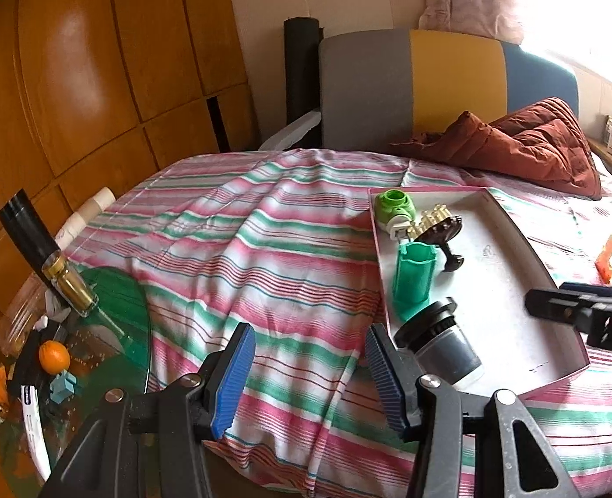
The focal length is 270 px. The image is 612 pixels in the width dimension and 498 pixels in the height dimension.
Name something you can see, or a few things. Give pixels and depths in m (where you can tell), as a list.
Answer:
- green glass side table (75, 345)
- black-capped grey filter canister (441, 345): 0.158 m
- rust-coloured jacket (526, 143)
- green holder (413, 279): 0.216 m

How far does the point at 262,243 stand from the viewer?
1.172 feet

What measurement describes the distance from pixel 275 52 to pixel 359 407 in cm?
151.9

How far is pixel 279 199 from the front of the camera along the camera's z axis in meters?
0.437

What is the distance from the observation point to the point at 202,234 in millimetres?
404

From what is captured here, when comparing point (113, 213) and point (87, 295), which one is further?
point (113, 213)

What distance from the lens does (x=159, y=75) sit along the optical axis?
0.759m

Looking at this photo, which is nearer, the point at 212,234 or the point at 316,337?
the point at 316,337

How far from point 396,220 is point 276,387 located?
8.55 inches

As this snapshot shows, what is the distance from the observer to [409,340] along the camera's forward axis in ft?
0.565

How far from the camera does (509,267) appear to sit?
0.245 m

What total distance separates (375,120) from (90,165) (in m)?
1.023

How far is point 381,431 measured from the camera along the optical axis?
6.17 inches

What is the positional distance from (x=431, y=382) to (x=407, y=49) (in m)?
1.098

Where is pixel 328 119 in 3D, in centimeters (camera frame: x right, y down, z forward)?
(9.1, -53.4, 101.9)

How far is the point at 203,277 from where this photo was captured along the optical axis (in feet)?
1.039

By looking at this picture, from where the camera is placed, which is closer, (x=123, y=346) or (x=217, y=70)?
(x=123, y=346)

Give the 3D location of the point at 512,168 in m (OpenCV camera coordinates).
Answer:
(0.391, -0.155, 0.385)
